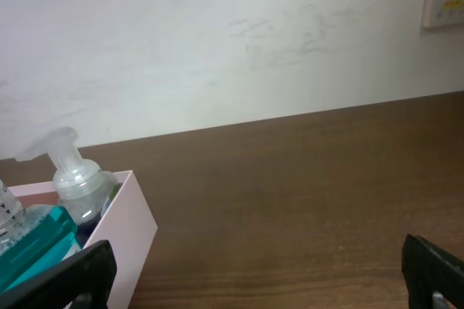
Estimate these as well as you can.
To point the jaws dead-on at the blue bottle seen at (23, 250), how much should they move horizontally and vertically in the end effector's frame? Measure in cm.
left by 14.8 centimetres and down by 6.2 centimetres
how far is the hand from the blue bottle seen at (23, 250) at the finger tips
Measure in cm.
approx. 17.4 centimetres
